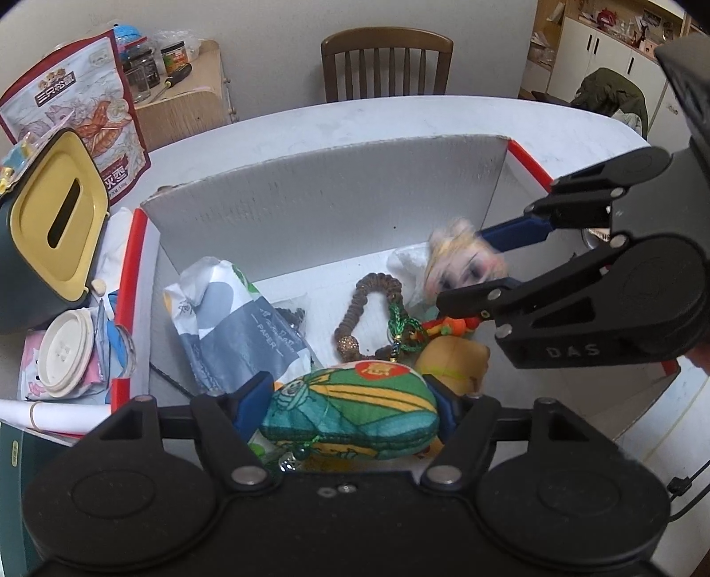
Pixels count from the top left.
<question>Check which of the fat little pouch located at (351, 417) and the point at (96, 333) is farther from the camera.</question>
<answer>The point at (96, 333).</answer>
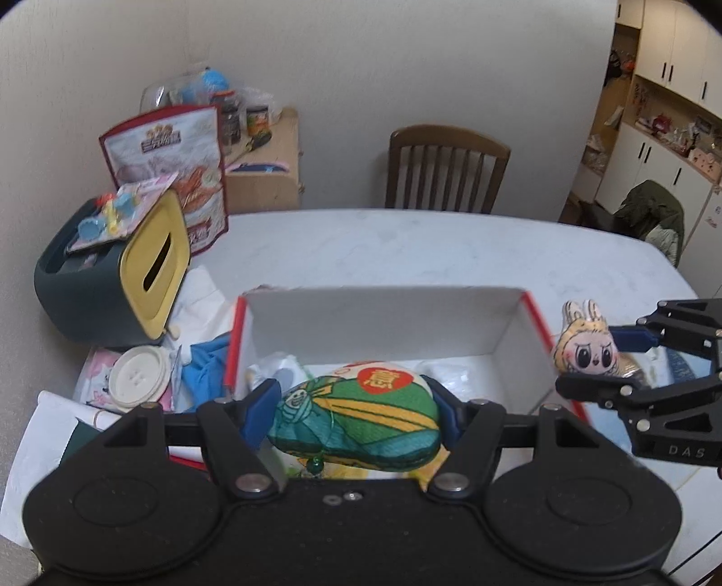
<question>Check which of the snack bag located at (181, 157) and the point at (300, 370) is farther from the camera.</question>
<answer>The snack bag located at (181, 157).</answer>
